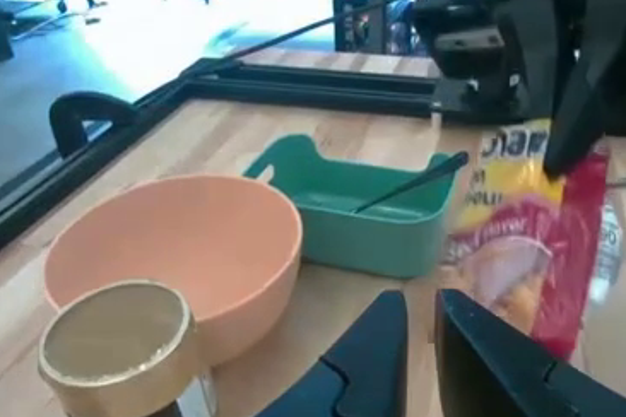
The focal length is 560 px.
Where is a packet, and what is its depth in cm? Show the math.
Position in the image: (522, 238)
Opposite edges: (458, 216), (596, 250)
Apparent size = √((596 − 458)² + (250 − 216)²) = 142 px
Physical size ≈ 5.7 cm
Distance = focal length × physical size / apparent size = 560 × 5.7 / 142 = 22.5 cm
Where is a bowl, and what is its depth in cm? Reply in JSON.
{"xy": [195, 233], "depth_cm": 39.3}
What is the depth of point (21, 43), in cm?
349.1
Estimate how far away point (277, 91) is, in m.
0.660
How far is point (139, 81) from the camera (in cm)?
296.9
